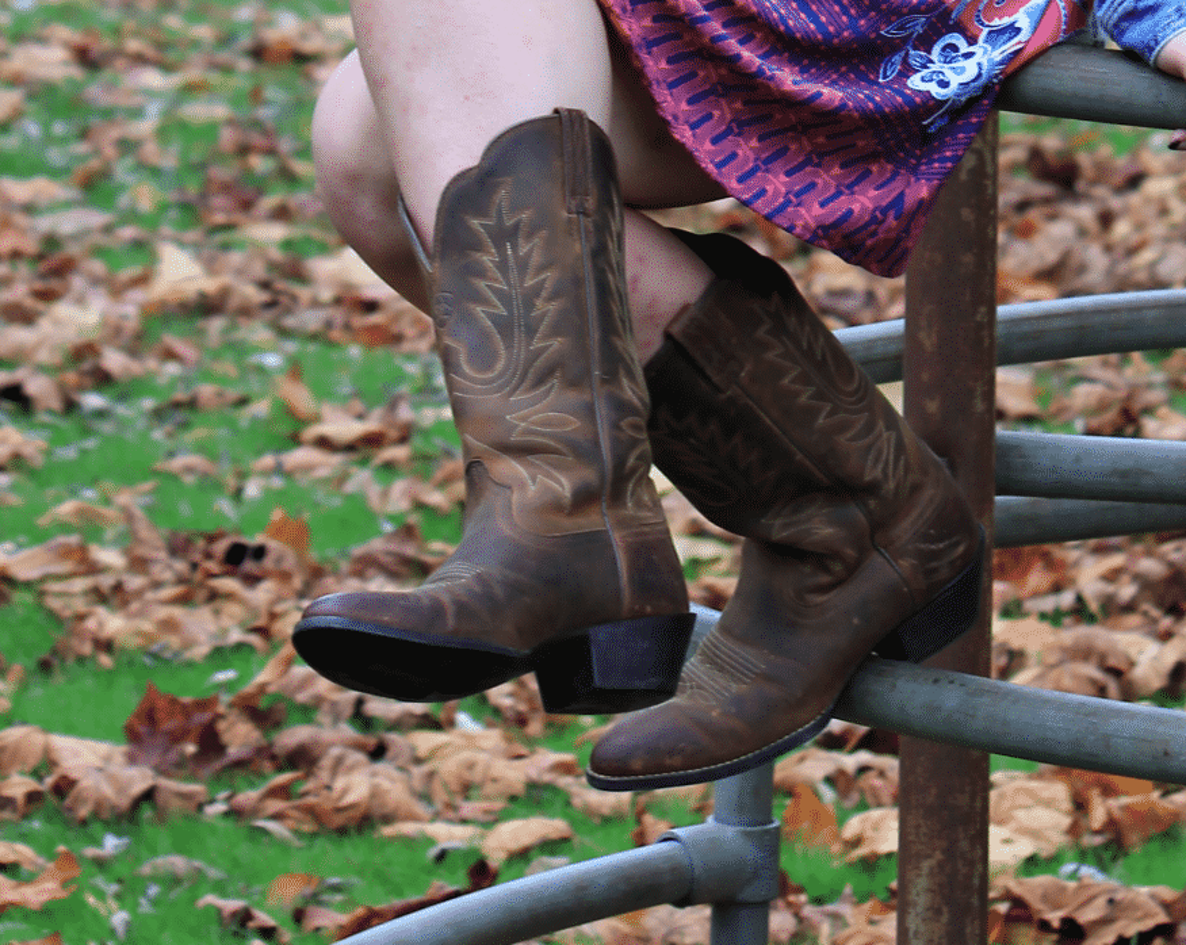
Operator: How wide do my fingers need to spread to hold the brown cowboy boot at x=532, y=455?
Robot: Approx. 0.12 m
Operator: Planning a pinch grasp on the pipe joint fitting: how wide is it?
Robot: Approx. 0.06 m
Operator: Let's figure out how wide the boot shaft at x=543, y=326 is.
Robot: Approx. 0.12 m
